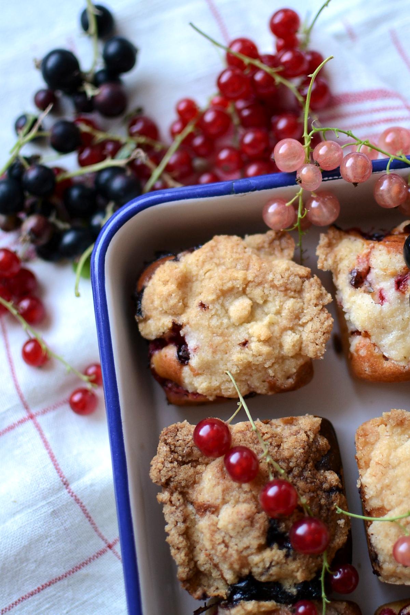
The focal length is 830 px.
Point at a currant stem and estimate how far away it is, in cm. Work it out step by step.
Location: (265, 446)
Edges: (225, 373), (310, 515)
Apparent size = √((310 − 225)² + (515 − 373)²) = 165 px
True size ≈ 3.7 cm
Distance = focal length × true size / apparent size = 830 × 3.7 / 165 = 18.6 cm
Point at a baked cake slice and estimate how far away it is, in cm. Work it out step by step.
Location: (237, 516)
Edges: (167, 540), (342, 483)
Apparent size = √((342 − 167)² + (540 − 483)²) = 184 px
True size ≈ 4.3 cm
Distance = focal length × true size / apparent size = 830 × 4.3 / 184 = 19.4 cm
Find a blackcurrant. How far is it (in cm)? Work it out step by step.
Location: (61, 70)
Edges: (49, 52), (74, 91)
Apparent size = √((74 − 49)² + (91 − 52)²) = 46 px
True size ≈ 1.3 cm
Distance = focal length × true size / apparent size = 830 × 1.3 / 46 = 23.5 cm
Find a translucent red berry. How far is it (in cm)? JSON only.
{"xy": [212, 437], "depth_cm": 18.9}
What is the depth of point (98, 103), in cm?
23.5
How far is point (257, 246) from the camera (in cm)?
21.2
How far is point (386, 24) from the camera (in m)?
0.24
